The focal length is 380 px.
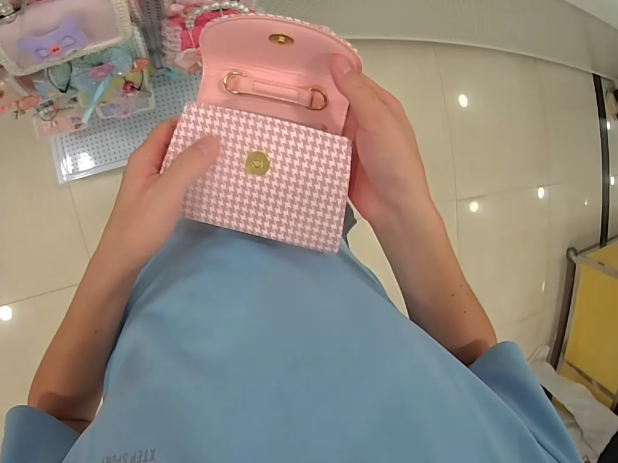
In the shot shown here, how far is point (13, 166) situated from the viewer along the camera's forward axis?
1.058m

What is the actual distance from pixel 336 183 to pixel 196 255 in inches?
5.40

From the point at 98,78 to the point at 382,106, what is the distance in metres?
0.450

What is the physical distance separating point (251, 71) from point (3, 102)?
0.447 meters

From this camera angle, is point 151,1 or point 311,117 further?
point 151,1

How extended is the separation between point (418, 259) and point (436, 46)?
165.9 centimetres

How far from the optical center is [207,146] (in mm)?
261

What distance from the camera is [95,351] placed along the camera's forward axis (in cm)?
28.5

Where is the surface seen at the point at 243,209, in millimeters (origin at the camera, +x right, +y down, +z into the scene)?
(-50, -17, 286)

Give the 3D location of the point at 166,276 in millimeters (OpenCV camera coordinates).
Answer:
(-121, 37, 304)

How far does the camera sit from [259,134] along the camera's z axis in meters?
0.269

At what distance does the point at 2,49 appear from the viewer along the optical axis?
0.263 meters

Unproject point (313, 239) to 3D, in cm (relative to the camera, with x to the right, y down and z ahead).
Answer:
(0.4, 0.6, 29.4)

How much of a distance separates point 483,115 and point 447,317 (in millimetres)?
1697

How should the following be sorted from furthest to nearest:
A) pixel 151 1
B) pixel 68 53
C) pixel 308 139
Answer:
pixel 151 1 > pixel 68 53 > pixel 308 139

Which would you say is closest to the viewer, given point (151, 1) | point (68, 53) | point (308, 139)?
point (308, 139)

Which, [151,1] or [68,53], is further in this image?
[151,1]

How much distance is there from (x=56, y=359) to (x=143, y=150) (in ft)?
0.685

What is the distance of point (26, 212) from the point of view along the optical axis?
1097 millimetres

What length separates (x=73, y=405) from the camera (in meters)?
0.280

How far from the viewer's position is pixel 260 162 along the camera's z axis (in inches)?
10.79

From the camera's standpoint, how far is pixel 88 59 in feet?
1.456
